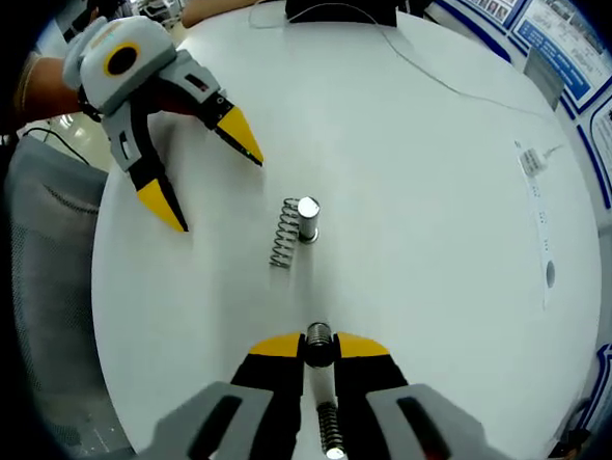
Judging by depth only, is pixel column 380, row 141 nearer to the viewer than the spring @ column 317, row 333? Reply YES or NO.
NO
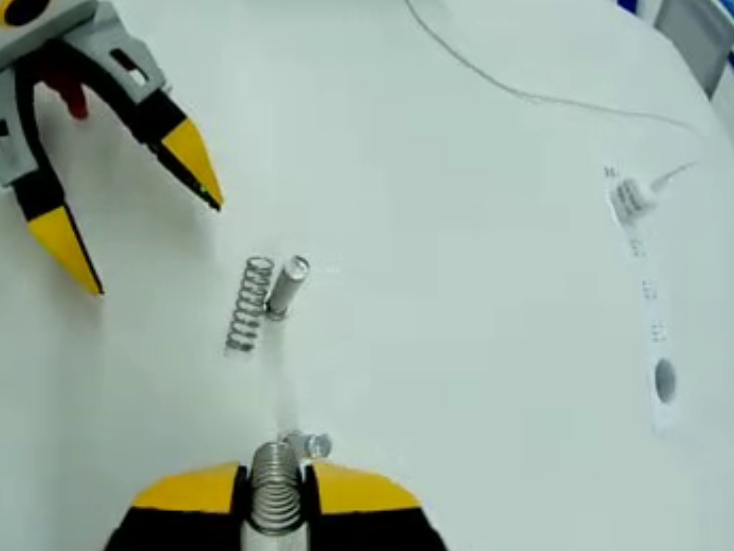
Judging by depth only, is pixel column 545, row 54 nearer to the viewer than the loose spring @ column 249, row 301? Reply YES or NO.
NO
